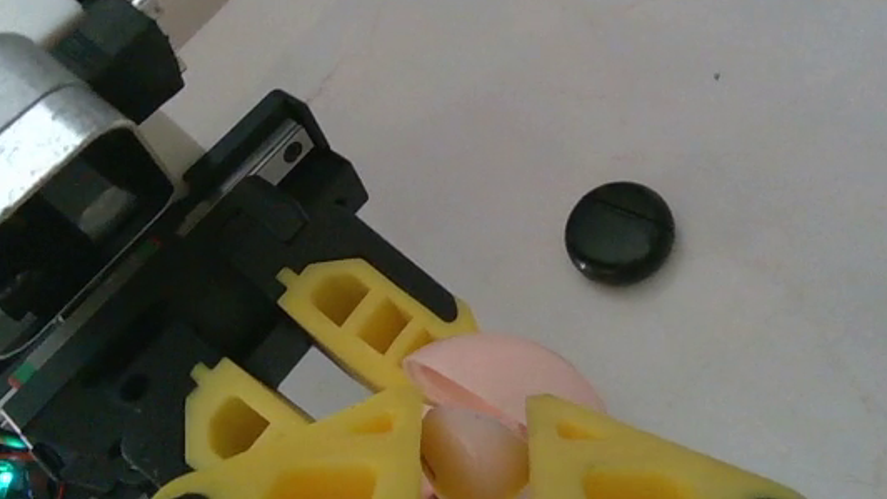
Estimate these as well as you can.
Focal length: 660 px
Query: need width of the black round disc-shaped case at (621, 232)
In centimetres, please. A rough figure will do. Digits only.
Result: 5
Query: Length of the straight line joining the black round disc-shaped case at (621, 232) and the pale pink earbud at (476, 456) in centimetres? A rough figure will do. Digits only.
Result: 21
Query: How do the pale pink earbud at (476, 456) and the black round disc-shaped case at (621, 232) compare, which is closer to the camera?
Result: pale pink earbud
